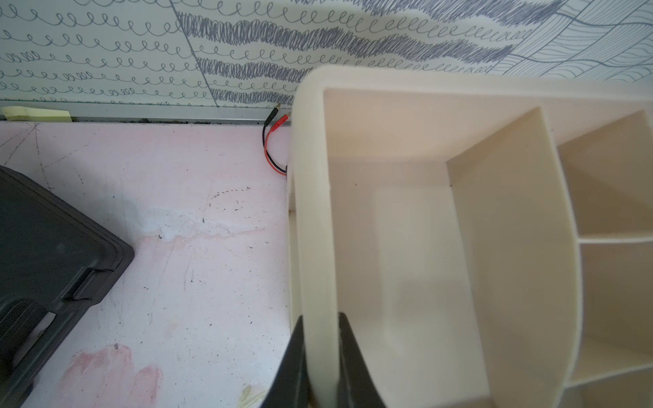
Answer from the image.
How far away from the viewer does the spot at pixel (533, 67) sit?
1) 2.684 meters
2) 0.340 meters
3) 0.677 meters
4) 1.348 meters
2
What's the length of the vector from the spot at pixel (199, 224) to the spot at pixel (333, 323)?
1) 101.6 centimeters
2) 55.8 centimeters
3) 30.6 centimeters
3
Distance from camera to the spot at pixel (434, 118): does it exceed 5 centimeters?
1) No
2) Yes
2
